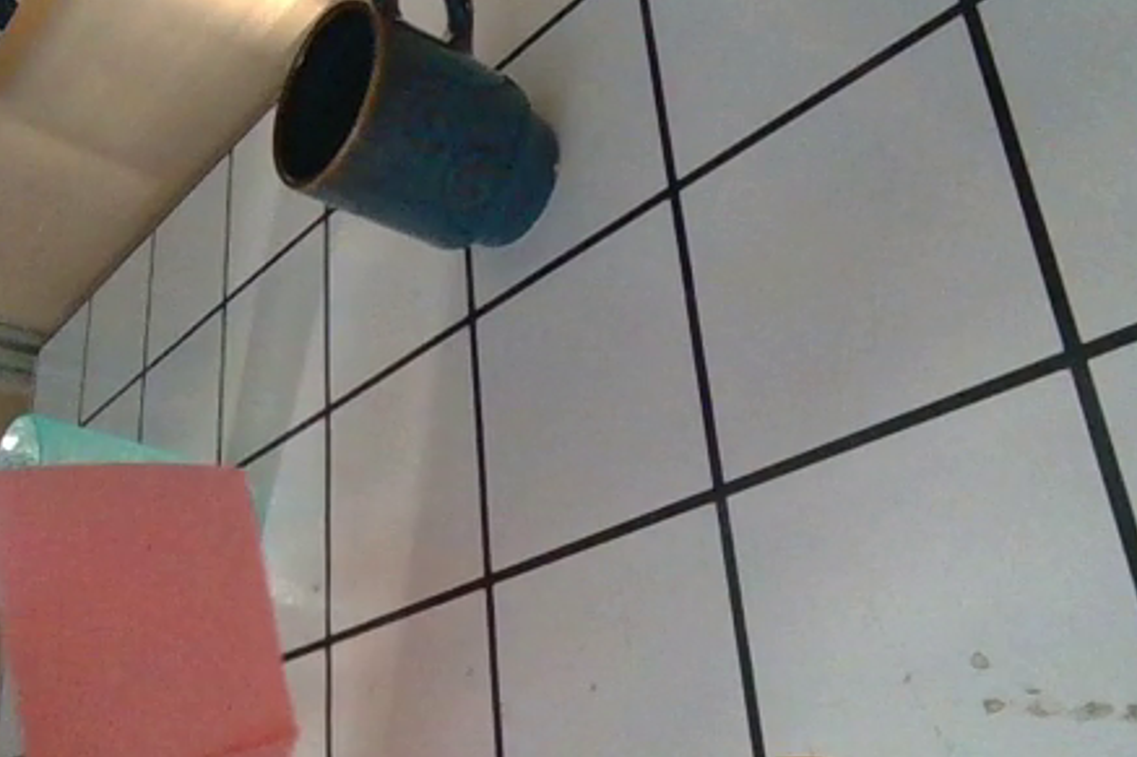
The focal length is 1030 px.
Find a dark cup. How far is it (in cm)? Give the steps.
Location: (396, 128)
Endpoints: (331, 9), (468, 242)
Size in the image = √((468 - 331)² + (242 - 9)²) = 270 px
Actual size ≈ 8.6 cm
Depth = focal length × actual size / size in the image = 1030 × 8.6 / 270 = 32.8 cm
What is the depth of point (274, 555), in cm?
45.0
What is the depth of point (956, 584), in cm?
23.0
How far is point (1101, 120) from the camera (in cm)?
22.8
